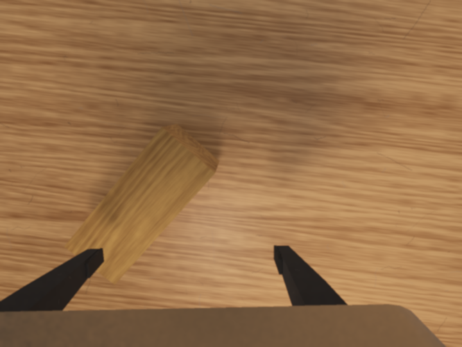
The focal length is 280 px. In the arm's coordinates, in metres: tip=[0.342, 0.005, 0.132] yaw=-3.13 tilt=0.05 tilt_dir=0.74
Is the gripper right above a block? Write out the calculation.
Block: pixel (145, 200)
Going straight down, the gripper lands at: (202, 212)
Gap right in the image ≈ -0.031 m
Gap up in the image ≈ 0.025 m
Image right, in the arm's axes = (cos(yaw), sin(yaw)) = (cos(-3.13), sin(-3.13)) = (-1.000, -0.012)
Image up, in the arm's axes = (-sin(yaw), cos(yaw)) = (0.012, -1.000)
Move = gap right * image right + gap up * image up = -0.031 * (-1.000, -0.012) + 0.025 * (0.012, -1.000) = (0.031, -0.025) m
Goal = tip + move = (0.342, 0.005) + (0.031, -0.025) = (0.373, -0.020) m
Length of the move = sqrt(0.031^2 + (-0.025)^2) = 0.040 m
Lined up (within 0.02 m)? 0.040 >= 0.02, so no
